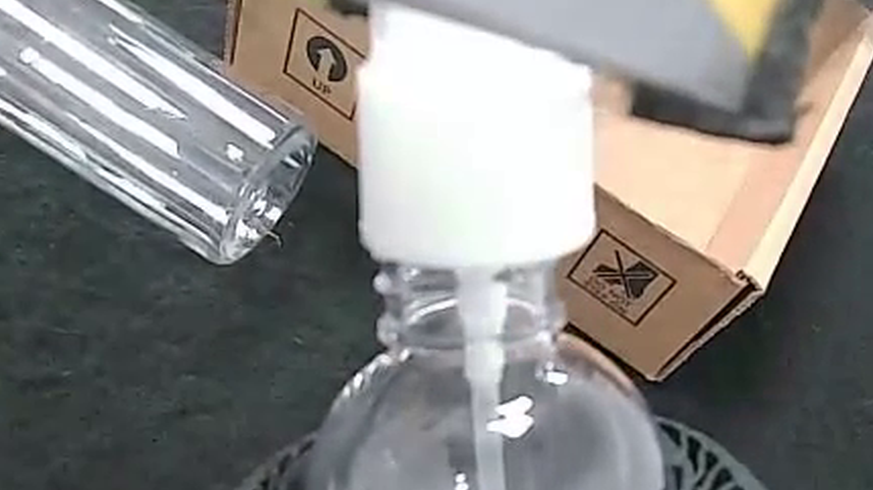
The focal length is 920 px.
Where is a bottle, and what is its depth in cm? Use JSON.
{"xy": [68, 66], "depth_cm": 20.9}
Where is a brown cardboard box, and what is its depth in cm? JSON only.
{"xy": [701, 210], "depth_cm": 30.1}
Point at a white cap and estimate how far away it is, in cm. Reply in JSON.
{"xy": [475, 118], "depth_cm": 8.5}
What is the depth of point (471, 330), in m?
0.094
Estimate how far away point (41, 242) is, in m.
0.215
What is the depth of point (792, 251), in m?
0.303
